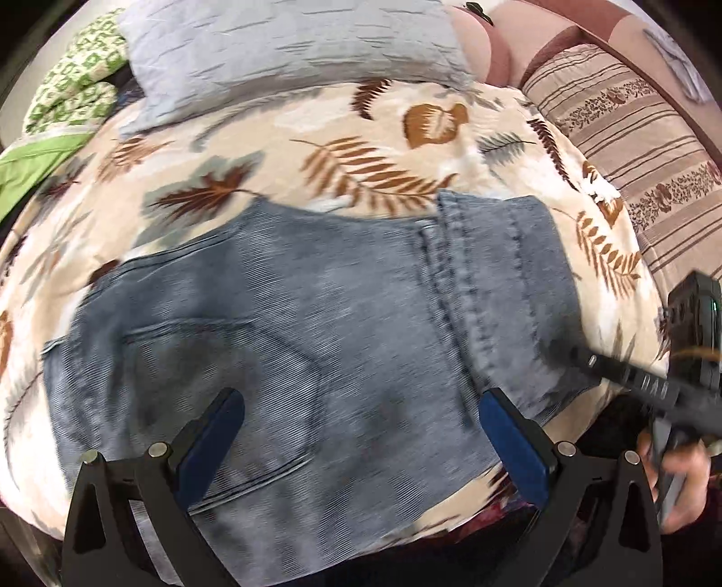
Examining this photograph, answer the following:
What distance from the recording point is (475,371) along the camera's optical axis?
0.168 meters

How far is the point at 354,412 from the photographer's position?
0.155 metres

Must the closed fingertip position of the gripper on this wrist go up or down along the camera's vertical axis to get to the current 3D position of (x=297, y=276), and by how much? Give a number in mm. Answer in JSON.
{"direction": "up", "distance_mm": 58}

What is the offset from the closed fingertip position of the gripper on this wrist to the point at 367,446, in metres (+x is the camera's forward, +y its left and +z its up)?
(0.014, -0.005, -0.043)

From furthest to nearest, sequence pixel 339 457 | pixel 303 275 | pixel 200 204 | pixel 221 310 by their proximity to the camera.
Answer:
pixel 200 204 → pixel 303 275 → pixel 221 310 → pixel 339 457

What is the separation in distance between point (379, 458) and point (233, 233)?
0.614 feet

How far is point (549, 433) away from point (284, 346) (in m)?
0.231

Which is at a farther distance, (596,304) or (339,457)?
(596,304)

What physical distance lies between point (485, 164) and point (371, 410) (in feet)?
0.910

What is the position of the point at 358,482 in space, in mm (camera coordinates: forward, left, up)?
(135, 1, -97)

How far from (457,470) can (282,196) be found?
0.881ft

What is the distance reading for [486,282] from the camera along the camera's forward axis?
182 millimetres

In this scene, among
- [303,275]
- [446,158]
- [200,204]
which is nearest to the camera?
[303,275]

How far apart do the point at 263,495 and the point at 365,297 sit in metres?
0.143

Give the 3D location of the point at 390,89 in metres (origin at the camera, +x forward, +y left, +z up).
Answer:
(0.370, -0.053, 0.388)

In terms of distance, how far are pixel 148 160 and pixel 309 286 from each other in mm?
328

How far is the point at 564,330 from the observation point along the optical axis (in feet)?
0.575

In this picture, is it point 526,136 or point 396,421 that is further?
point 526,136

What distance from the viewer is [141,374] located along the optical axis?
12.2 cm

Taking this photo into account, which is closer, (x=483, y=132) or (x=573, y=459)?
(x=573, y=459)

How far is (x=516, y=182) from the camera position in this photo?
0.305 m

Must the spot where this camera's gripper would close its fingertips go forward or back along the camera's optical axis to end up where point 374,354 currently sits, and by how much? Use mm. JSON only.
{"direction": "forward", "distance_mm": 45}

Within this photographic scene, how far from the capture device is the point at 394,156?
289 millimetres

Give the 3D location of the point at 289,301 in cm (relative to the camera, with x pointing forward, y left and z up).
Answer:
(18.3, 4.8, 0.6)

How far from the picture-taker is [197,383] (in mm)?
138

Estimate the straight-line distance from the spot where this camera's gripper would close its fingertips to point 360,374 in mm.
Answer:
38

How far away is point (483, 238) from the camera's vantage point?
0.193 m
